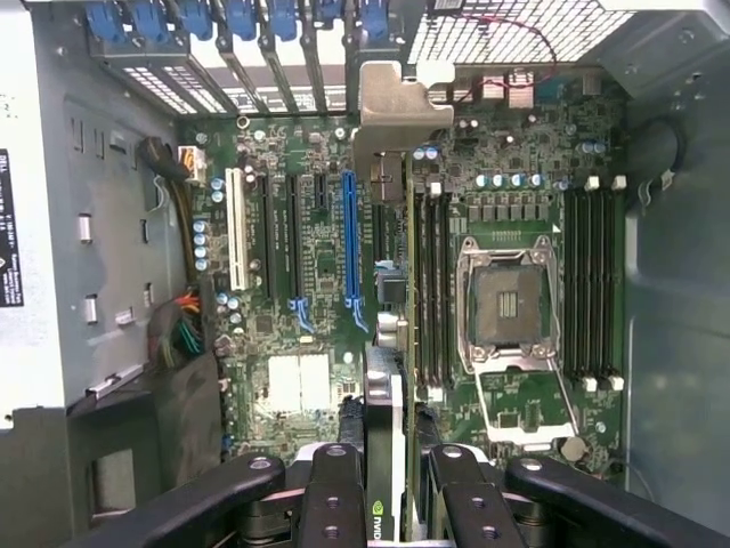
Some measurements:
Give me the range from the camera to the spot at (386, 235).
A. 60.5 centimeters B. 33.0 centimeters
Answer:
B
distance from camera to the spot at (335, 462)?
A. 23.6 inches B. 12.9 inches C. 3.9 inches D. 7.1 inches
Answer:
C
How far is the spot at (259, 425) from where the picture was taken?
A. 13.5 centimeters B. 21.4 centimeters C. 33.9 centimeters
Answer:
C
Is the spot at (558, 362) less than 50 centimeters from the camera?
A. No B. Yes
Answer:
B
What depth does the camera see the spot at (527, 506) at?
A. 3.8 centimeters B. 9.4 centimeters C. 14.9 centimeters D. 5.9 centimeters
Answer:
B
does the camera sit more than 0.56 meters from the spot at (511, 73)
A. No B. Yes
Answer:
A
